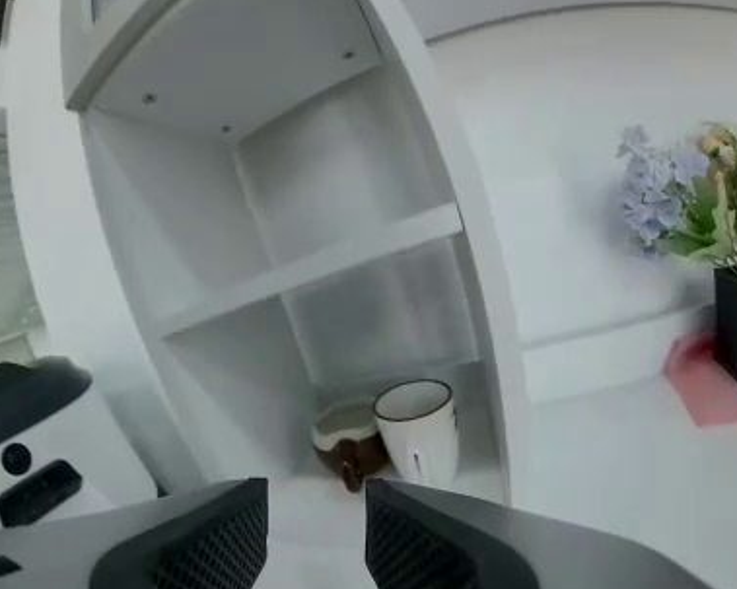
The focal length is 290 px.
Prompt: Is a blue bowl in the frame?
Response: nope

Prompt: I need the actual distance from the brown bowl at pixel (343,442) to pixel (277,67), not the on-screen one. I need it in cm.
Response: 42.7 cm

